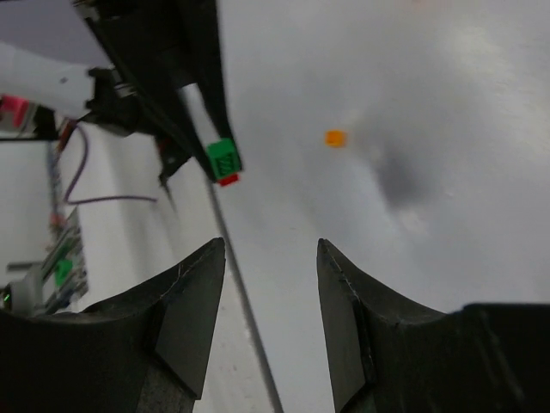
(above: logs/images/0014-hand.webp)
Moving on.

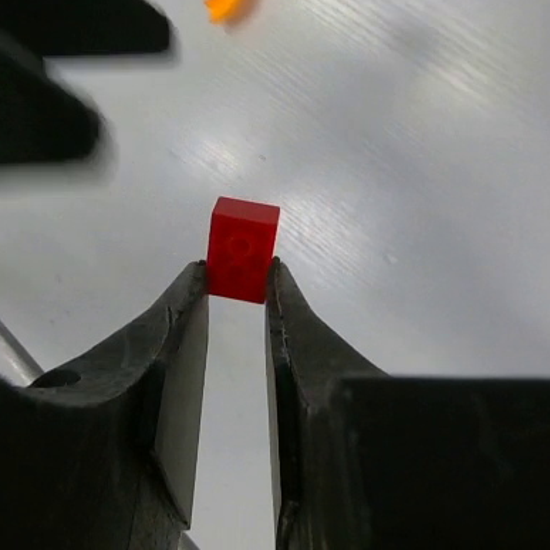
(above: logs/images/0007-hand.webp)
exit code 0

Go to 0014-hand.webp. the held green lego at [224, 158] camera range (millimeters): 225
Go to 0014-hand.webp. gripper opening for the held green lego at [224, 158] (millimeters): 18
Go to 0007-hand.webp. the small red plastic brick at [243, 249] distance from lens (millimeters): 136
